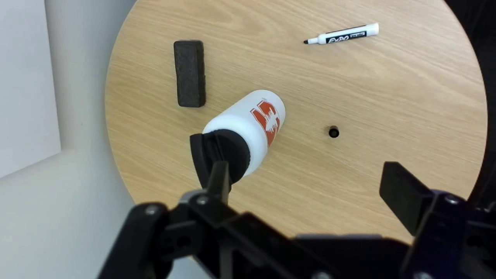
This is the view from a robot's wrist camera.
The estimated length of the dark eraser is 0.126 m.
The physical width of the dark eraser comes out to 0.055 m.
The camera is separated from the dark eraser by 0.546 m.
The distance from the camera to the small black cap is 0.515 m.
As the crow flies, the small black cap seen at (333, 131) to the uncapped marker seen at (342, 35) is 0.164 m.
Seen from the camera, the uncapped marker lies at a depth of 0.463 m.
